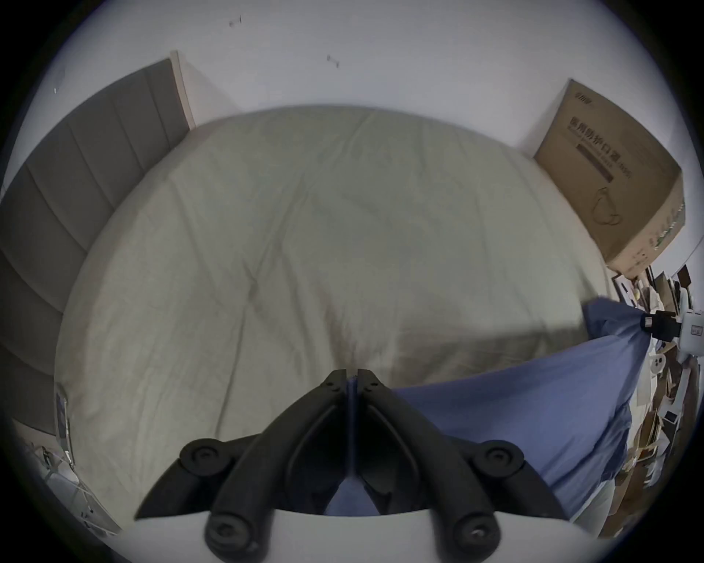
In camera coordinates, pixel x=285, y=159 has a depth of 13 in.
The image puts pixel x=497, y=184 at a depth of 14 in.
When pixel x=283, y=362 and pixel x=320, y=307 are compared by distance to the camera, the closer is pixel x=283, y=362.
Pixel x=424, y=139 appears at a camera distance of 17 in.
Along the camera's viewing axis, pixel x=305, y=274 is 8 in out.
